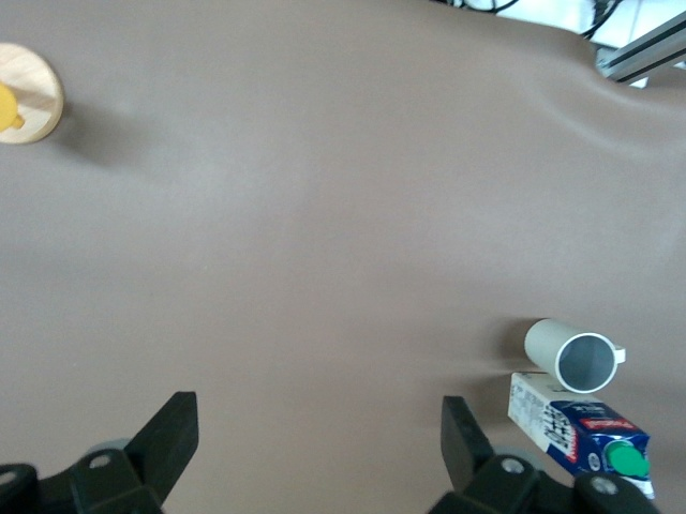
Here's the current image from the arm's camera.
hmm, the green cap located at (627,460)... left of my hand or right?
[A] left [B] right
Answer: [B] right
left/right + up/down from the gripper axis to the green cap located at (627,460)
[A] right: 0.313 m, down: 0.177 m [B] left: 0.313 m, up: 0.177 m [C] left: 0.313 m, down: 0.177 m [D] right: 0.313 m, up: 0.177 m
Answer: [A] right: 0.313 m, down: 0.177 m
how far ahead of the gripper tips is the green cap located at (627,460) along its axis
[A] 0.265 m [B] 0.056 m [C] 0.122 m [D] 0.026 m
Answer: [A] 0.265 m
